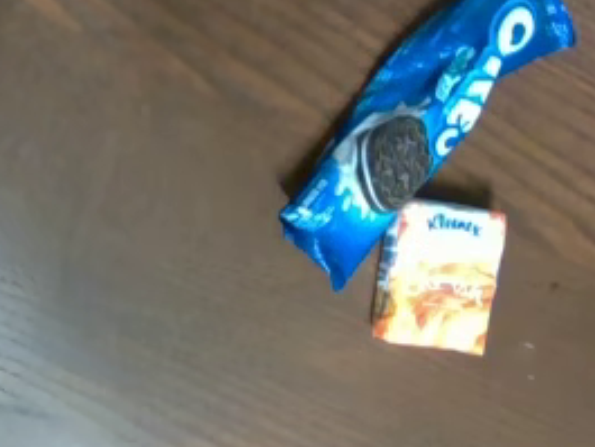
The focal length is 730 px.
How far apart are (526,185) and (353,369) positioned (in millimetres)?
137

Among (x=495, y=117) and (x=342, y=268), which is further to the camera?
(x=495, y=117)

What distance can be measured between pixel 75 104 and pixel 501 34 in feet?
0.669

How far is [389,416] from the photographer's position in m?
0.411

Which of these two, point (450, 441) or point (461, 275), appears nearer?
point (461, 275)

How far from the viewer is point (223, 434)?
38.3 centimetres

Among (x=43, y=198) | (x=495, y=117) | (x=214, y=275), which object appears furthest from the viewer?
(x=495, y=117)

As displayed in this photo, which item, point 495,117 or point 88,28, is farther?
point 495,117

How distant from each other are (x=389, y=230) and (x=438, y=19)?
0.107 metres

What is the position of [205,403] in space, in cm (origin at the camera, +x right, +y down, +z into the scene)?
(-4.8, 9.4, 37.8)

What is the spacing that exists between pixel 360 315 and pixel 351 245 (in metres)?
0.048

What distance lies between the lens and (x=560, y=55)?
42.7 centimetres

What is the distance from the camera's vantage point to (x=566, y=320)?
0.441 metres

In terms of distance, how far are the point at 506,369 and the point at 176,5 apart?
0.266 m

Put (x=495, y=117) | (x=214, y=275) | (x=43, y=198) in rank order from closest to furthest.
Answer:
(x=43, y=198), (x=214, y=275), (x=495, y=117)

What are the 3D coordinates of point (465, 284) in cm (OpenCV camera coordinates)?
(8.1, 3.0, 38.7)

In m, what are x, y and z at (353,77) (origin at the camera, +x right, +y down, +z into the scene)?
(0.027, -0.075, 0.391)

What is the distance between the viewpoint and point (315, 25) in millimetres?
383

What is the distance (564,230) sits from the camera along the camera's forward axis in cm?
43.6

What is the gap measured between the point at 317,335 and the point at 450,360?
0.077 meters

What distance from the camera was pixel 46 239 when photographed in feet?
1.136

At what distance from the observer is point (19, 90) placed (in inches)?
13.27

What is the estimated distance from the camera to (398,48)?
397 millimetres
